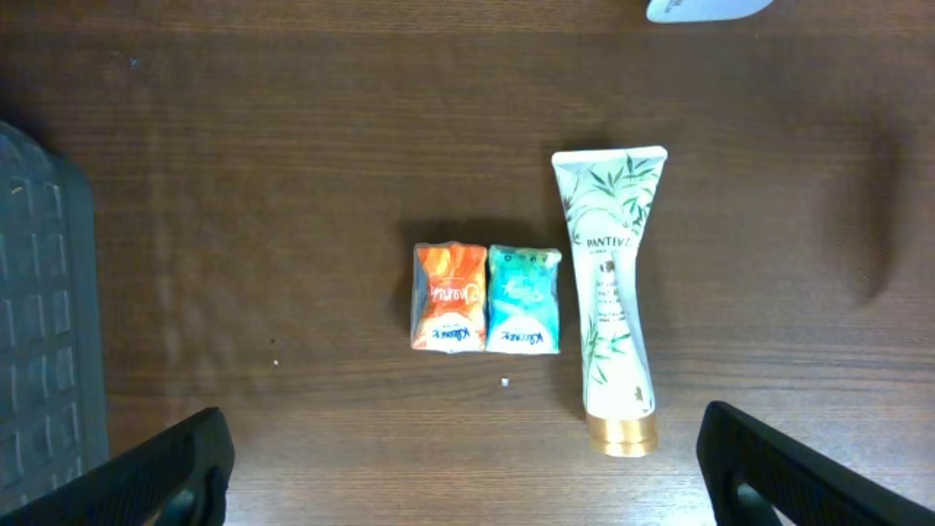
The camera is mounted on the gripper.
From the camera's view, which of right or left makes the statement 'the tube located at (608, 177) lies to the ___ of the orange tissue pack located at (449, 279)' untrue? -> Left.
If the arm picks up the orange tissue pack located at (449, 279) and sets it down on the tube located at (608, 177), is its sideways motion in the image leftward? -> No.
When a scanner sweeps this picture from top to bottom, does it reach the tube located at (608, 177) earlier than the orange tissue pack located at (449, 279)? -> Yes.
